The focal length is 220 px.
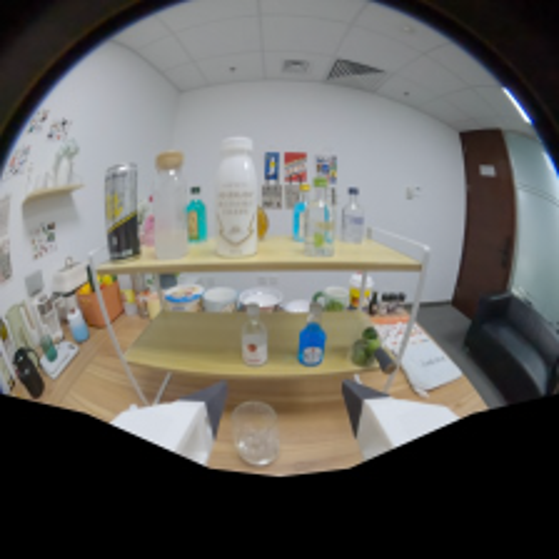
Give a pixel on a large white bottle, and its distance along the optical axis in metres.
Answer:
(235, 198), 0.231 metres

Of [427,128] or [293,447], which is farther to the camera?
[427,128]

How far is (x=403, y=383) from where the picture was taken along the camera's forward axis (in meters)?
0.440

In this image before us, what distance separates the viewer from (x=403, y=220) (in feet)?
6.595

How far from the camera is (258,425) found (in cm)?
30.0

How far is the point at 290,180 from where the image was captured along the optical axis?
6.143ft

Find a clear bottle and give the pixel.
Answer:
(253, 338)

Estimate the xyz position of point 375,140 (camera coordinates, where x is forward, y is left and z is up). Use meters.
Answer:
(1.726, -0.982, 1.437)

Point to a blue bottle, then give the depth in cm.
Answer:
[313,343], 30.1 cm

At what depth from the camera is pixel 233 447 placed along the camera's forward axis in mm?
303

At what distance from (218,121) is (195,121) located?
0.805ft

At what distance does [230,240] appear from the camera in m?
0.247

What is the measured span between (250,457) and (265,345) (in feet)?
0.614

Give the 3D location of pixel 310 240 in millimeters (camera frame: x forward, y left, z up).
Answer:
(255, -37, 48)

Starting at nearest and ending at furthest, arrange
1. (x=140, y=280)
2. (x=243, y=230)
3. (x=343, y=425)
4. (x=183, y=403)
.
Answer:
1. (x=183, y=403)
2. (x=243, y=230)
3. (x=343, y=425)
4. (x=140, y=280)

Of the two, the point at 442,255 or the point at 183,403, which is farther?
the point at 442,255

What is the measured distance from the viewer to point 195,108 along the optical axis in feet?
5.102

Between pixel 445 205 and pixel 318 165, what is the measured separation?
1662 mm

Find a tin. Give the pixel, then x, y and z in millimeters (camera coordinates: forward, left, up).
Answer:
(121, 213), at (229, 217, 93)

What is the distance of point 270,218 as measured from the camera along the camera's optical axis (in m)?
1.984

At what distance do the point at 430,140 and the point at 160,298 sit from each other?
116.32 inches
